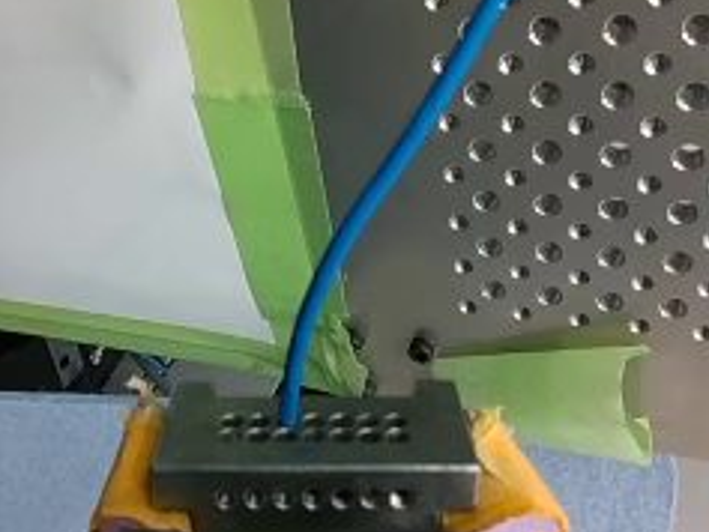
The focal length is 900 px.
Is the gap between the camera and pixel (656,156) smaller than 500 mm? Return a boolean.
True
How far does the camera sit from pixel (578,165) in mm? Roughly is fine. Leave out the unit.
288
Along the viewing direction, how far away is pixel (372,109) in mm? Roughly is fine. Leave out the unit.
299
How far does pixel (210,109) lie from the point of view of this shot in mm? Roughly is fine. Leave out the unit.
320
